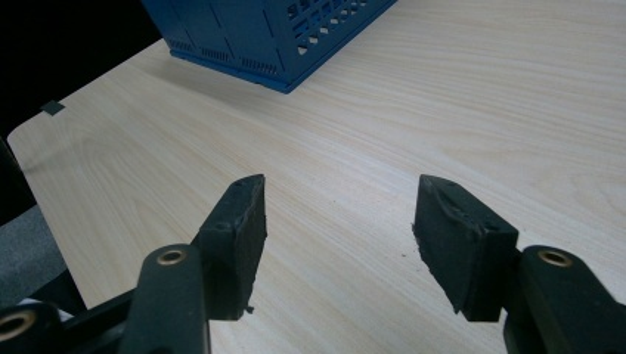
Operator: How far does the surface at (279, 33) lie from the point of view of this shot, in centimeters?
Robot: Somewhere near 29.2 centimeters.
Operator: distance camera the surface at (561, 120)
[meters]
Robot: 0.223 meters.
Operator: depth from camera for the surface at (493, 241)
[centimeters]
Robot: Close to 6.8 centimeters.
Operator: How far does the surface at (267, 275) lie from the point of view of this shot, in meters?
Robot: I'd estimate 0.199 meters.
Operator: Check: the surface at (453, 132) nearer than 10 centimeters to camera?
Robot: no
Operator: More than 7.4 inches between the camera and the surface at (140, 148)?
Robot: yes
